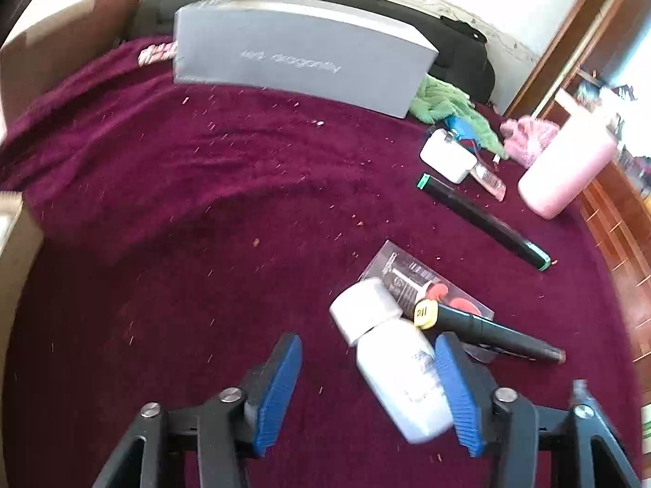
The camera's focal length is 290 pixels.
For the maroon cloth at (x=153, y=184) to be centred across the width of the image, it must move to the right.
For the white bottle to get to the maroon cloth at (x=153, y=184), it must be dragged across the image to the left.
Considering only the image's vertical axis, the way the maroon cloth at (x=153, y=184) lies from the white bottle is up.
